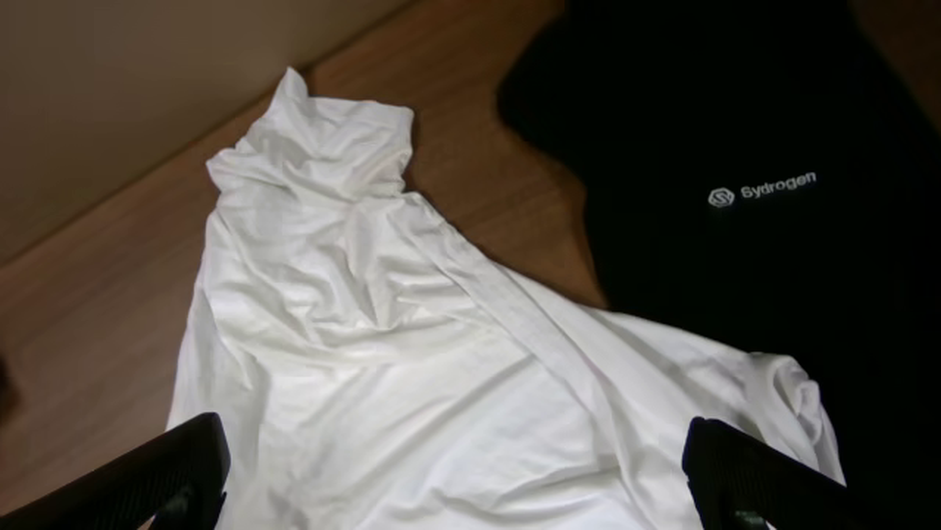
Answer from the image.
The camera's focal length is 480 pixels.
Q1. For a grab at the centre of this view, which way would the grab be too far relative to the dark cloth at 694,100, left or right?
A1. left

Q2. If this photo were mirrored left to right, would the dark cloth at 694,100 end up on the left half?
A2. yes

